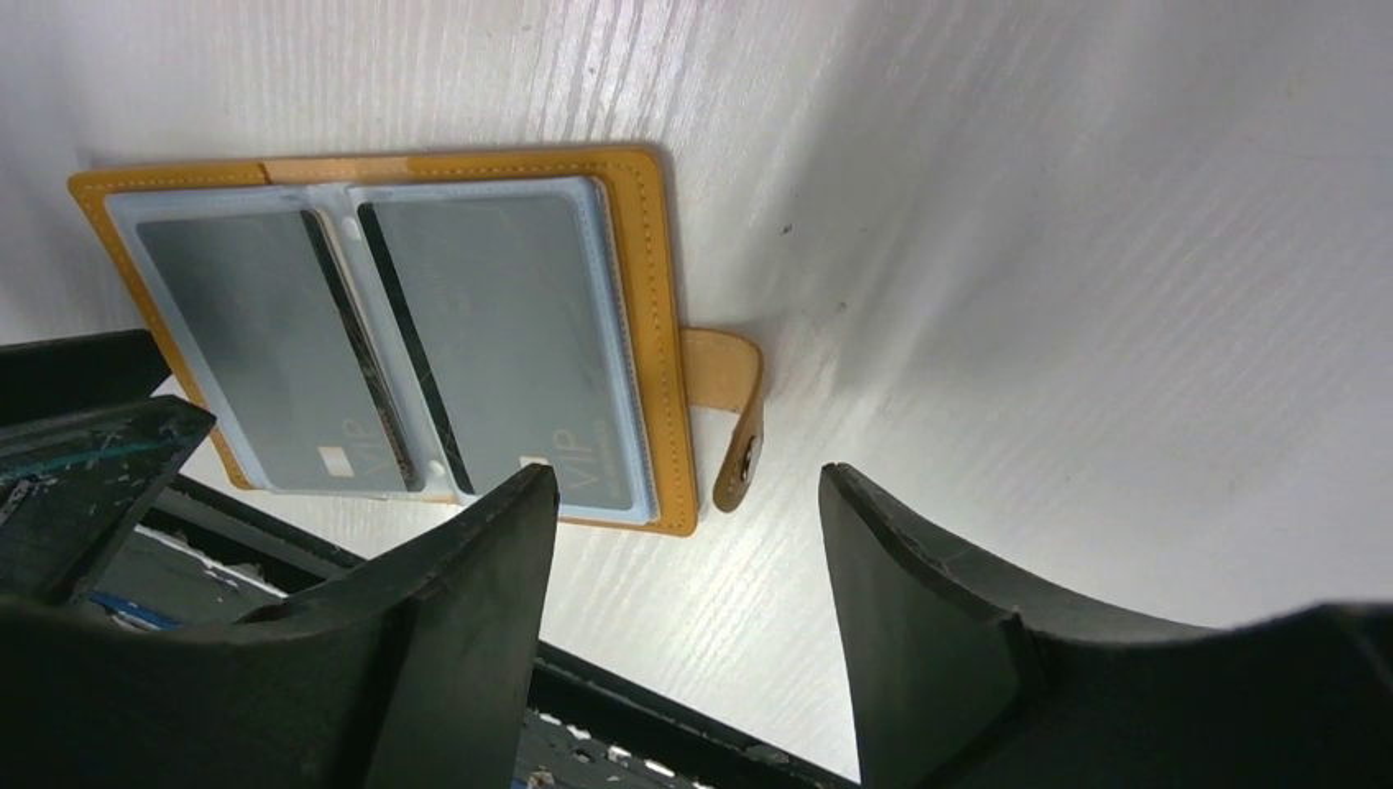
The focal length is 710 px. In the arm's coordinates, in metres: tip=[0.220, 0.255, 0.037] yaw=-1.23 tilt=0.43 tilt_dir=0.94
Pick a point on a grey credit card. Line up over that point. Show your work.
Grey credit card: at (490, 250)
Going straight down, the gripper lands at: (718, 401)
Gap right in the picture ~ -0.054 m
Gap up in the picture ~ 0.036 m
Picture right, in the arm's axes = (cos(yaw), sin(yaw)) = (cos(-1.23), sin(-1.23)) = (0.334, -0.942)
Picture up, in the arm's axes = (-sin(yaw), cos(yaw)) = (0.942, 0.334)
Move = gap right * picture right + gap up * picture up = -0.054 * (0.334, -0.942) + 0.036 * (0.942, 0.334) = (0.016, 0.063) m
New position = tip + move = (0.220, 0.255) + (0.016, 0.063) = (0.236, 0.318) m
Length of the move = sqrt(0.016**2 + 0.063**2) = 0.065 m
Already lined up (within 0.02 m)? 0.065 >= 0.02, so no
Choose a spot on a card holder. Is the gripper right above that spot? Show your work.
Card holder: at (408, 311)
Going straight down, the gripper lands at: (718, 401)
Gap right in the picture ~ -0.079 m
Gap up in the picture ~ 0.019 m
Picture right, in the arm's axes = (cos(yaw), sin(yaw)) = (cos(-1.23), sin(-1.23)) = (0.334, -0.942)
Picture up, in the arm's axes = (-sin(yaw), cos(yaw)) = (0.942, 0.334)
Move = gap right * picture right + gap up * picture up = -0.079 * (0.334, -0.942) + 0.019 * (0.942, 0.334) = (-0.008, 0.081) m
New position = tip + move = (0.220, 0.255) + (-0.008, 0.081) = (0.212, 0.336) m
Length of the move = sqrt((-0.008)**2 + 0.081**2) = 0.081 m
Lined up (within 0.02 m)? 0.081 >= 0.02, so no
